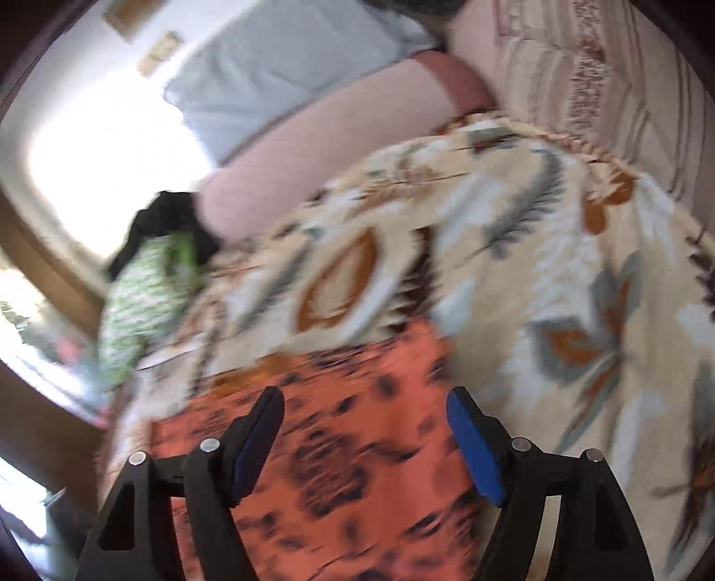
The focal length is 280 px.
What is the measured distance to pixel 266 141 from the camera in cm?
49.6

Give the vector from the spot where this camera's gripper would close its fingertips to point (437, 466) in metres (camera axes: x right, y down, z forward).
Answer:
(0.044, 0.055, 0.015)

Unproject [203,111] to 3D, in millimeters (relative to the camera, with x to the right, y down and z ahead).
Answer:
(-402, -512, 463)

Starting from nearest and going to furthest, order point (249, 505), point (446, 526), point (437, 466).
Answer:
point (446, 526) < point (437, 466) < point (249, 505)

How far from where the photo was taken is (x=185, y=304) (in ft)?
2.03

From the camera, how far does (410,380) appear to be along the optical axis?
19.3 centimetres

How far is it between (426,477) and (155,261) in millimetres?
695

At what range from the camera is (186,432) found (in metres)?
0.29

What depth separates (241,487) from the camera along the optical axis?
0.209 feet

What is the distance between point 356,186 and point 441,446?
1.445ft

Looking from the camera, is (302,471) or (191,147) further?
(191,147)

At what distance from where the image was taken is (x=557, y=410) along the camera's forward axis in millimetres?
142

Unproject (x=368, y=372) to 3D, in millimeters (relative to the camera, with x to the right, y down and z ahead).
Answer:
(5, 46, 221)

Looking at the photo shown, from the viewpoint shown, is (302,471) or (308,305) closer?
(302,471)

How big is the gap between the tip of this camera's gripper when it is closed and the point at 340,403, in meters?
0.09

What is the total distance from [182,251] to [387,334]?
2.022 feet

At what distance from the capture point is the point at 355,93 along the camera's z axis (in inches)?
16.76

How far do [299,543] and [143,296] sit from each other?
636 millimetres

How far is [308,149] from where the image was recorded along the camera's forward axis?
471 millimetres

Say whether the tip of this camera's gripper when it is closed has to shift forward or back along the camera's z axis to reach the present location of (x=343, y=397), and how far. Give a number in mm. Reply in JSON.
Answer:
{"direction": "forward", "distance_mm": 87}

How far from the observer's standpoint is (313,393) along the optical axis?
23.3cm

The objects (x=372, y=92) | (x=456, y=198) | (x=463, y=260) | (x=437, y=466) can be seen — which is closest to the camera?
(x=437, y=466)

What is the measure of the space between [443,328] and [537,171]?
0.26 meters

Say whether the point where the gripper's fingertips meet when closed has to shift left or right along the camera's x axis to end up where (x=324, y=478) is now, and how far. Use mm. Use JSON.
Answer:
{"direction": "left", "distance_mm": 30}

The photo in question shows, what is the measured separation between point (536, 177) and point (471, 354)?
257mm

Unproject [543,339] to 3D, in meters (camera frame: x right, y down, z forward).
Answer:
(0.136, 0.018, 0.175)

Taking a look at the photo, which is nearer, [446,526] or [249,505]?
[446,526]
